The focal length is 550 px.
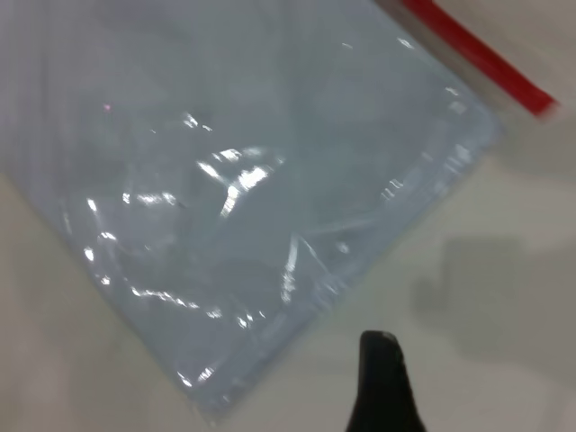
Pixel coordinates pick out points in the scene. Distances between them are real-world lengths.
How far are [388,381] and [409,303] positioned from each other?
0.166 m

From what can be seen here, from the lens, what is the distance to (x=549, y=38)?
23.5cm

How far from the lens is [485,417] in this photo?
0.836 ft

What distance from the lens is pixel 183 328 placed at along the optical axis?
0.306 meters

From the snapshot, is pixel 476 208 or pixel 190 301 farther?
pixel 190 301

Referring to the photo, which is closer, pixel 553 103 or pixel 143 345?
pixel 553 103

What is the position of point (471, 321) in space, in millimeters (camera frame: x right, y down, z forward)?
(87, 47, 254)

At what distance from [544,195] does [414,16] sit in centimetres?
9.9

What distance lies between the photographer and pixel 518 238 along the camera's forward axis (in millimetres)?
245

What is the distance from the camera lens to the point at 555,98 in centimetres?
23.6

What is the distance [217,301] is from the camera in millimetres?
298

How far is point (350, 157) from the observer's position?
0.875ft

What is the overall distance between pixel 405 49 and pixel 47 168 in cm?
21.6

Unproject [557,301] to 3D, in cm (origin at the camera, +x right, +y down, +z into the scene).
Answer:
(12.0, 3.5, 24.1)

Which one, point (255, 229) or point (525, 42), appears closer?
point (525, 42)

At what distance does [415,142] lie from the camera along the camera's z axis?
256mm

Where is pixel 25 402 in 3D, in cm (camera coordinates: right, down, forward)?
(-16.4, 11.7, 35.3)

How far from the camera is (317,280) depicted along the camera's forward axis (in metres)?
0.277

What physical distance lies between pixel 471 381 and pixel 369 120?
131 mm

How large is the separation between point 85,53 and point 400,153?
186 millimetres

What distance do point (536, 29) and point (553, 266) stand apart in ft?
0.337
